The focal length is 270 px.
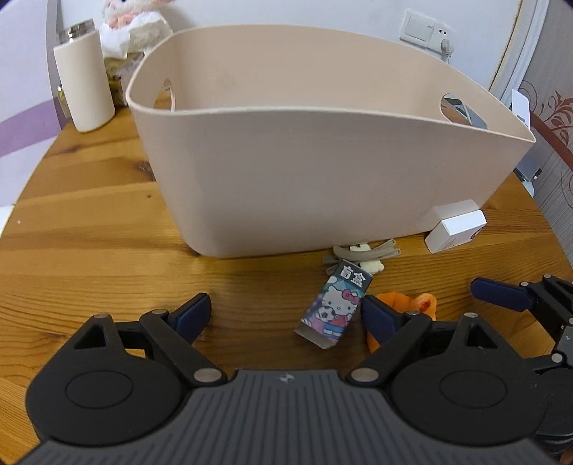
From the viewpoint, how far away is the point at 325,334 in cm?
13.4

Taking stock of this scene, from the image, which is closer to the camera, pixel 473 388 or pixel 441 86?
pixel 473 388

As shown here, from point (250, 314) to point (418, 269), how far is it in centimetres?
13.3

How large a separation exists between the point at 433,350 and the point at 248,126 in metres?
0.108

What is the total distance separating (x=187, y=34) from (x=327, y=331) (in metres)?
0.262

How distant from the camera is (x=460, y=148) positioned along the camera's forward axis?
0.115 m

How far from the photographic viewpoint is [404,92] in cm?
27.8

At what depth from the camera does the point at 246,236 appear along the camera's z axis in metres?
0.153

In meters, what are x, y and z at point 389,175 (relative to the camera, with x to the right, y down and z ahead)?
(0.051, -0.029, 0.125)

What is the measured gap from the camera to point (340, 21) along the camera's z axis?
43.6 cm

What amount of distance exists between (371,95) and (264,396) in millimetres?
330

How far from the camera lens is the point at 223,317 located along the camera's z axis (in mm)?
158

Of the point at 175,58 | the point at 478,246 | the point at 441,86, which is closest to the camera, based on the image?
the point at 175,58

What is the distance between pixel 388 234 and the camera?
0.609 ft

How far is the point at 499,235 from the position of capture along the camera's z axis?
0.230 metres

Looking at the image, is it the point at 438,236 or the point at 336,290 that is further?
the point at 438,236

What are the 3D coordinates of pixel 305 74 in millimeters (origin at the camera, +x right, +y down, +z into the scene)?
(19, -173, 255)

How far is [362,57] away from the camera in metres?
0.246

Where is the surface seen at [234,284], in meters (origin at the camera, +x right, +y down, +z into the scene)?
(-0.036, 0.034, 0.172)

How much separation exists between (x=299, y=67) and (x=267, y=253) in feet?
0.672

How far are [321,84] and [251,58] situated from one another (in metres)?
0.086

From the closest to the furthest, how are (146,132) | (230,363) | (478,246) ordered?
(146,132)
(230,363)
(478,246)

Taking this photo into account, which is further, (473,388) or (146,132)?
(146,132)
